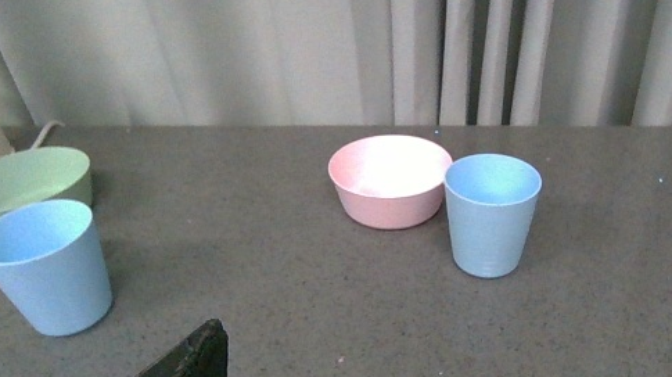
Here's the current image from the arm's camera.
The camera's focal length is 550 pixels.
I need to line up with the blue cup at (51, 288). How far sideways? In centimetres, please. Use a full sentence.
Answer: Seen from the wrist camera, the blue cup at (51, 288) is offset from the fingertips by 25.8cm left.
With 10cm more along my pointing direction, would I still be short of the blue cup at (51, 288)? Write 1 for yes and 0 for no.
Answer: 1
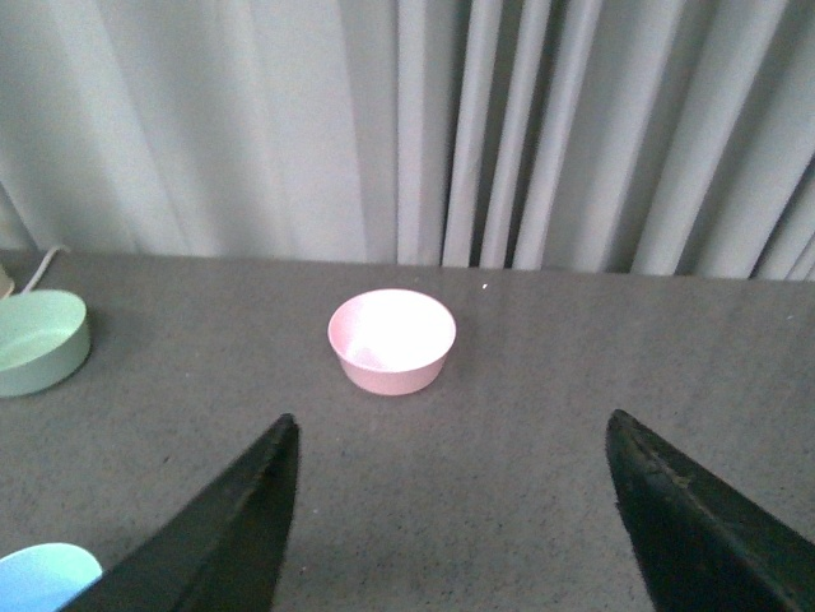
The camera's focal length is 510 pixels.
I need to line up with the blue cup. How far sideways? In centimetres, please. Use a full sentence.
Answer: Seen from the wrist camera, the blue cup is offset from the fingertips by 20.5cm left.
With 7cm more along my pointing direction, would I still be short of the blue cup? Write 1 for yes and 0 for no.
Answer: 1
